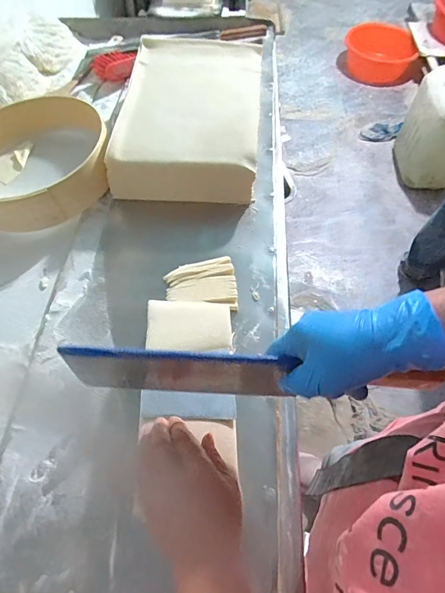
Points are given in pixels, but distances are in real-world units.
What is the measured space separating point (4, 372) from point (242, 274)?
38.8cm

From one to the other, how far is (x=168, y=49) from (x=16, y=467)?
80.1 cm

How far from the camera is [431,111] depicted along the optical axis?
5.793ft

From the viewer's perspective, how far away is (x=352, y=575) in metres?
0.19

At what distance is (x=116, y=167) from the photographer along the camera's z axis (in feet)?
2.18

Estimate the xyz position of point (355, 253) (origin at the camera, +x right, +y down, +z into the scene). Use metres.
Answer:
(0.610, -0.195, 1.781)

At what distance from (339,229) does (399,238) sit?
27.1 cm

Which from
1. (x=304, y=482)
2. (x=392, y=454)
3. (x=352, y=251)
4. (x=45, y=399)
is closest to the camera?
(x=392, y=454)

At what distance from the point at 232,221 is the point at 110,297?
252 millimetres

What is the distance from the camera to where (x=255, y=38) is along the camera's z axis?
1.02m

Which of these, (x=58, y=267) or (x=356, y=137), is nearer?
(x=58, y=267)

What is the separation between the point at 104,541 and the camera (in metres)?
0.45

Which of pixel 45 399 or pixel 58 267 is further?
pixel 58 267

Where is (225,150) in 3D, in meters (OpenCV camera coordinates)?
(0.005, -0.247, 0.661)

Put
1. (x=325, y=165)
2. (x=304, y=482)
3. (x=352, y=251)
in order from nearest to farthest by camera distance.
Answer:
(x=304, y=482) < (x=352, y=251) < (x=325, y=165)

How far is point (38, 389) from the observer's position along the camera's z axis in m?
0.54

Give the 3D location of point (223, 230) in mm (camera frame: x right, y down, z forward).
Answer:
(2, -117, 690)

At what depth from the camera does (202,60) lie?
0.78 meters

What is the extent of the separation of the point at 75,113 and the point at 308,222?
4.342 feet

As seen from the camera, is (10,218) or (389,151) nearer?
(10,218)

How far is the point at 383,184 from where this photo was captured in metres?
2.08

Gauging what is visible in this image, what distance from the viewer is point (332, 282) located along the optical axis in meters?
1.69

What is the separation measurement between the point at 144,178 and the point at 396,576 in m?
0.64
